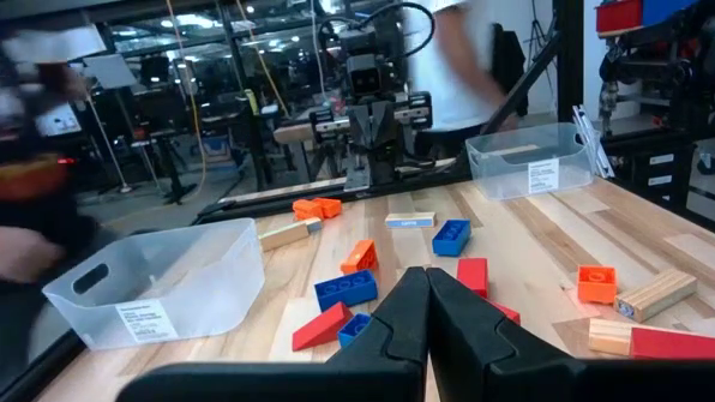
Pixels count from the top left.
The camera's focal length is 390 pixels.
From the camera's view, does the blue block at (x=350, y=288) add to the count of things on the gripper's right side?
No
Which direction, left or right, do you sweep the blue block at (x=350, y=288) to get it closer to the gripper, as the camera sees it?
Right
